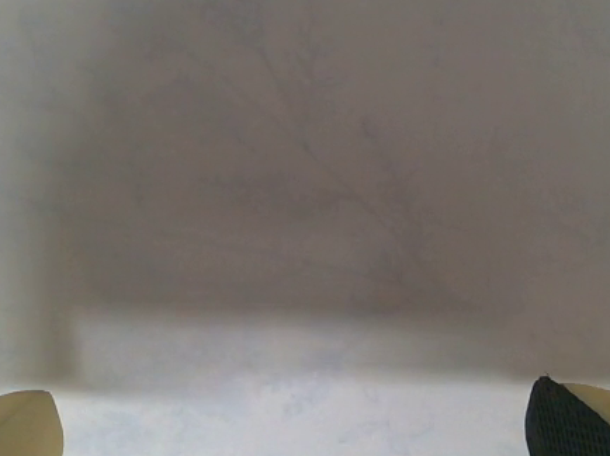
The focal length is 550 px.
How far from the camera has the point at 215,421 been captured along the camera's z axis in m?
0.11

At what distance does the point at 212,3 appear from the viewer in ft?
0.29

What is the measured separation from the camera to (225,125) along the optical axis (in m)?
0.09

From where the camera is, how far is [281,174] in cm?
9.6

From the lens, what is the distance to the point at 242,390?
4.21 inches

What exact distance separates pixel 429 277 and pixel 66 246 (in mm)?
67

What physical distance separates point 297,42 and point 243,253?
1.50 inches

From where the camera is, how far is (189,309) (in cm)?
10.3

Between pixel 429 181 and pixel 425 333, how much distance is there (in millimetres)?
29

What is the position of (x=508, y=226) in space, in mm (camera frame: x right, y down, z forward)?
(36, 0, 99)

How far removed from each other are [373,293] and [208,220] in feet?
0.11

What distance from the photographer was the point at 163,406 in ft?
0.35

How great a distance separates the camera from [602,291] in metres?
0.10

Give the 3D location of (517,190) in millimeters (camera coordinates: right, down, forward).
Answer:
(38, -7, 98)

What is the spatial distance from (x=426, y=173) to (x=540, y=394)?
0.04 meters

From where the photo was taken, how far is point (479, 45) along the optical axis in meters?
0.09

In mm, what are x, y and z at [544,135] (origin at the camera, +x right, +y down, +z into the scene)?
(42, -16, 95)
